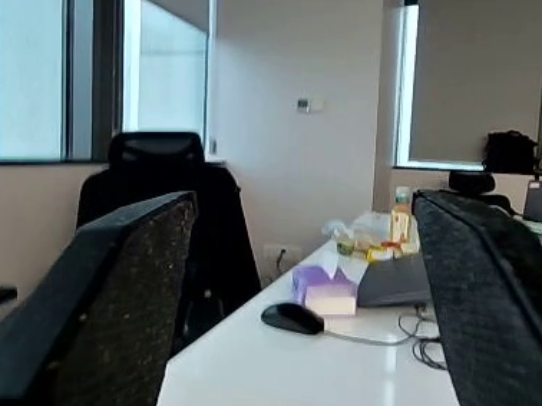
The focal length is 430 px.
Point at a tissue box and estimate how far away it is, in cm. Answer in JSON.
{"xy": [327, 296], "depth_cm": 73.0}
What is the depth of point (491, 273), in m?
0.07
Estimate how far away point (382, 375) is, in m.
0.56
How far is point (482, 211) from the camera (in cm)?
7.9
